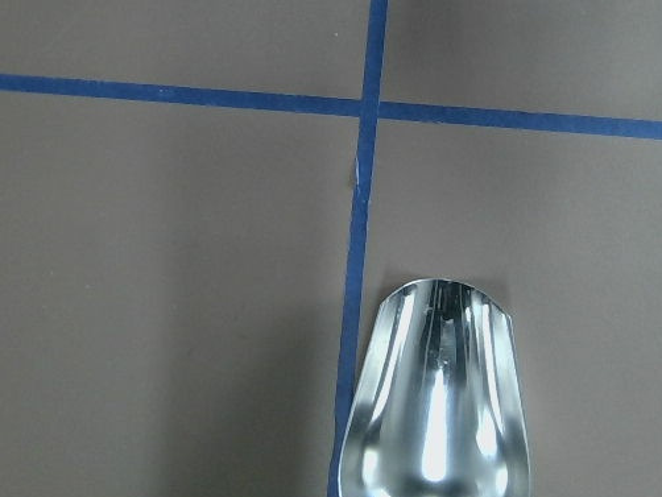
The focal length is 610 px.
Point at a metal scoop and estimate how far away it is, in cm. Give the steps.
Pixel: (435, 411)
Edges: (354, 398), (521, 398)
Size in pixels = 521 - 354 = 167 px
Actual size ≈ 9.0 cm
Depth = focal length × actual size / size in pixels = 610 × 9.0 / 167 = 32.9 cm
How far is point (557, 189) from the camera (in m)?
0.34
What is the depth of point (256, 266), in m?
0.35
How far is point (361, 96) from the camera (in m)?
0.35
